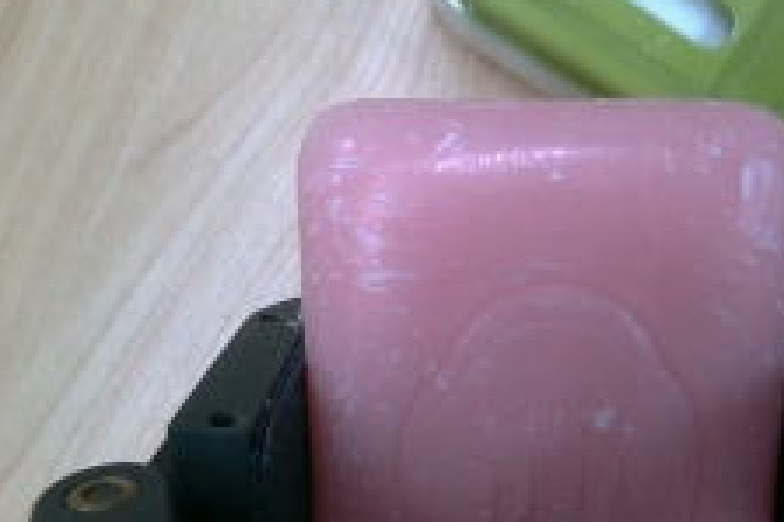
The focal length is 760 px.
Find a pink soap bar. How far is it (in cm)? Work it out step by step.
Location: (551, 243)
Endpoints: (313, 429), (778, 429)
Apparent span = 778 − 313 = 465 px
True span ≈ 4.8 cm
Distance = focal length × true span ÷ apparent span = 760 × 4.8 ÷ 465 = 7.8 cm
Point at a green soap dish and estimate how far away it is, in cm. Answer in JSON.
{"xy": [740, 12], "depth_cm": 16.4}
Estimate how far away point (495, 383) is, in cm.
7.4
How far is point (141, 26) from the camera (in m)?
0.18
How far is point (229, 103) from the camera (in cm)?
18.0
